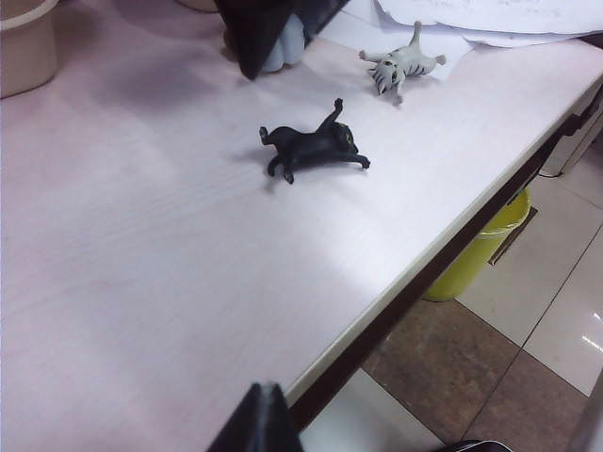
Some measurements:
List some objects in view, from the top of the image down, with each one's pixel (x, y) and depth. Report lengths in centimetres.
- white paper sheet: [346, 29]; 33.9 cm
- beige plastic container: [28, 55]; 24.0 cm
- gray striped cat figurine: [391, 70]; 27.9 cm
- black cat figurine: [333, 141]; 23.5 cm
- yellow bucket: [465, 267]; 90.5 cm

